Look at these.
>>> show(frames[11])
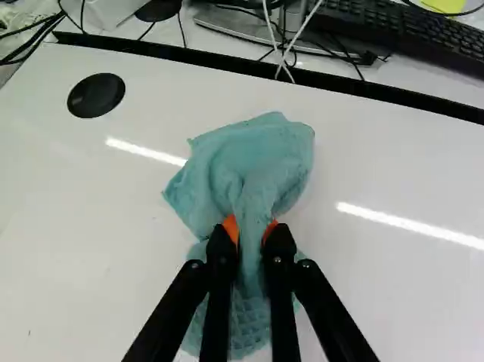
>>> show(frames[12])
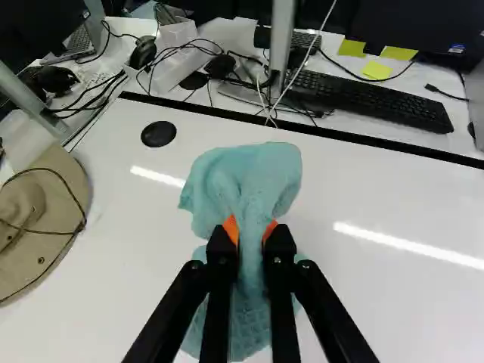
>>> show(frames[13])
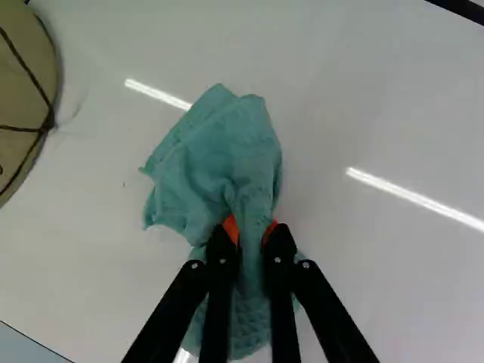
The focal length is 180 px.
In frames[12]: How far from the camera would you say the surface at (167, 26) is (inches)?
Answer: Its depth is about 20.8 in.
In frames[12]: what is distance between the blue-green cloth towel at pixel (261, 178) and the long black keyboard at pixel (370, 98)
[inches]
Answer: My estimate is 20.2 in.
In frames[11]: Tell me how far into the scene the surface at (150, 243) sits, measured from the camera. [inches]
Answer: 7.9 in from the camera.
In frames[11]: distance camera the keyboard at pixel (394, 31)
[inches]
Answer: The camera is 10.5 in from the keyboard at pixel (394, 31).
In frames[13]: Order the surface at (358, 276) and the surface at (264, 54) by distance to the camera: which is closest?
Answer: It looks like the surface at (358, 276) is nearer.
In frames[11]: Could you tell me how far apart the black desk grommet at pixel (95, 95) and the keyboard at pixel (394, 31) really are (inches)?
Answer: roughly 18.4 in
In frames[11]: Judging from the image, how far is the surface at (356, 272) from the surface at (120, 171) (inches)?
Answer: Just about 12.0 in.
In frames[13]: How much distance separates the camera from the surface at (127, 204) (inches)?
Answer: 8.2 in from the camera.
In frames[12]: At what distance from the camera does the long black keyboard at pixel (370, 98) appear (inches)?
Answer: Somewhere near 18.7 in.
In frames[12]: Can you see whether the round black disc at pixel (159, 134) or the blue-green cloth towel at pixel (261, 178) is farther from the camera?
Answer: The round black disc is deeper.
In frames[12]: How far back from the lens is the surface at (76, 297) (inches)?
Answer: Looks like 11.9 in.
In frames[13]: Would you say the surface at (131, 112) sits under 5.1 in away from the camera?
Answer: no
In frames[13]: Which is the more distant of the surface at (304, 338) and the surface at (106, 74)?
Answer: The farther one is the surface at (106, 74).
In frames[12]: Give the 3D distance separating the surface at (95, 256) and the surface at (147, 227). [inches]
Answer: 4.0 in
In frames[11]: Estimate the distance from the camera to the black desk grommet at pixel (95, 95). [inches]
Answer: Roughly 10.7 in from the viewpoint.
